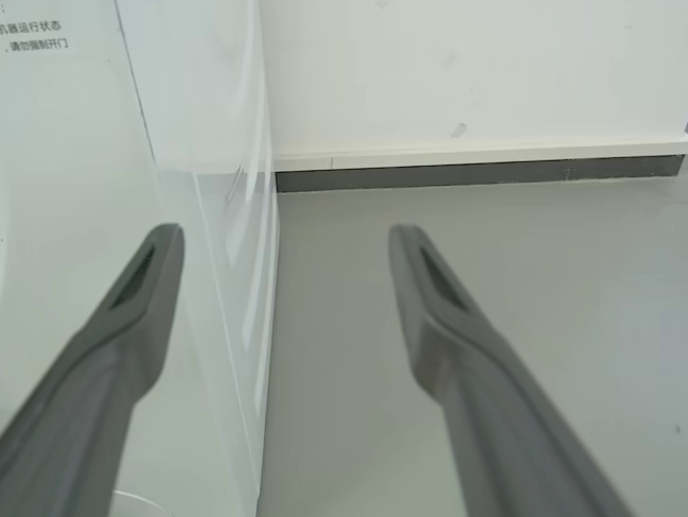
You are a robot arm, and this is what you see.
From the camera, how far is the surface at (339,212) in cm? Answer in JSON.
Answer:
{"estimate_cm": 89.6}
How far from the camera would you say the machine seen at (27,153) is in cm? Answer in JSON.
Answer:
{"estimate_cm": 20.3}
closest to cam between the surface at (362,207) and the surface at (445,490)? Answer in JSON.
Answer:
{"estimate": "surface at (445,490)"}
